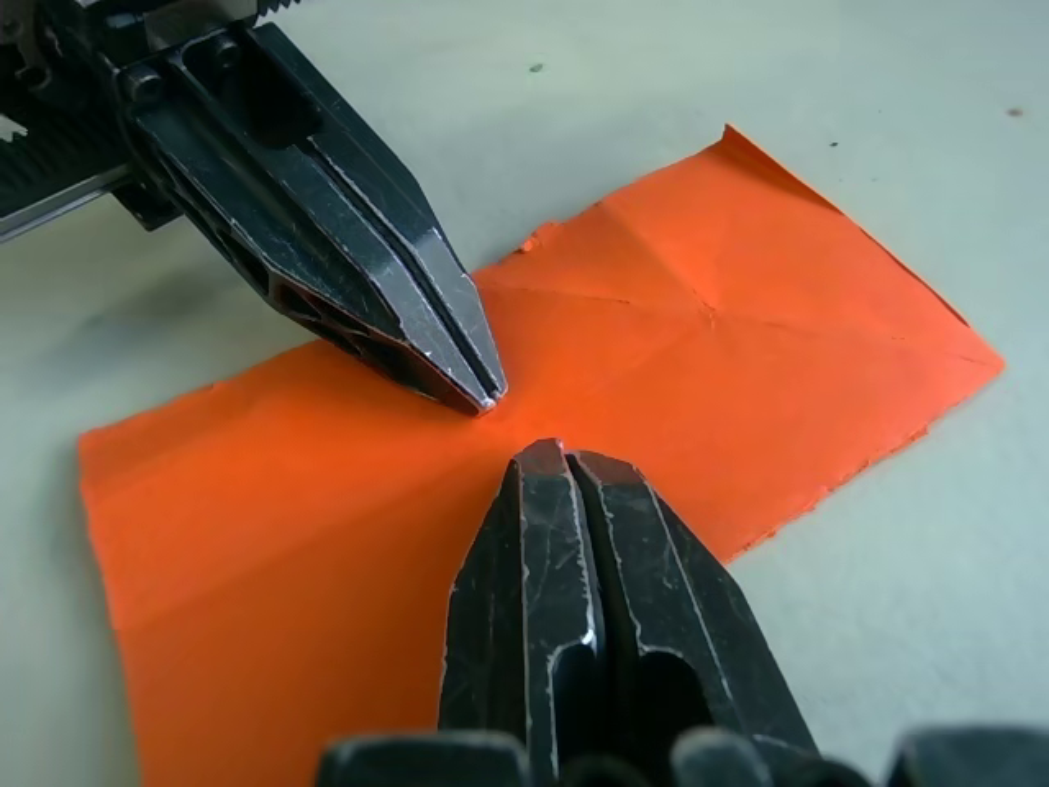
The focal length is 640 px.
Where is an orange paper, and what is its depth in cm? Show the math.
Position in the image: (712, 332)
Edges: (120, 646), (908, 272)
Apparent size = sqrt((908 - 120)**2 + (646 - 272)**2) = 872 px
Physical size ~ 15.4 cm
Depth = focal length * physical size / apparent size = 640 * 15.4 / 872 = 11.3 cm
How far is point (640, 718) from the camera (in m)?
0.06
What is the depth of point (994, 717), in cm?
8.8
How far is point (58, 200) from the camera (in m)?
0.12
